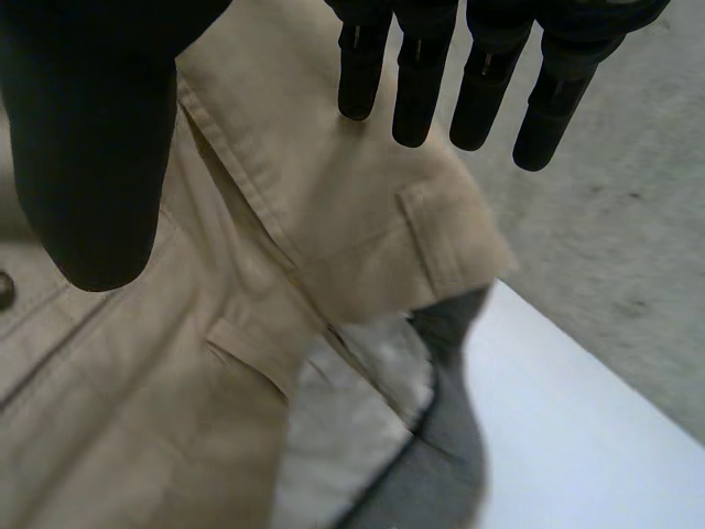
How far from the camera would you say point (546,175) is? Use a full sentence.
The distance from the camera to point (546,175) is 51.9 centimeters.

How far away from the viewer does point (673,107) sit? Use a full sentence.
The depth of point (673,107) is 43.9 centimeters.

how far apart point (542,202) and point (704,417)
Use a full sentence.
The distance of point (542,202) from point (704,417) is about 28.0 centimeters.

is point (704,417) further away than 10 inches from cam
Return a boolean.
True

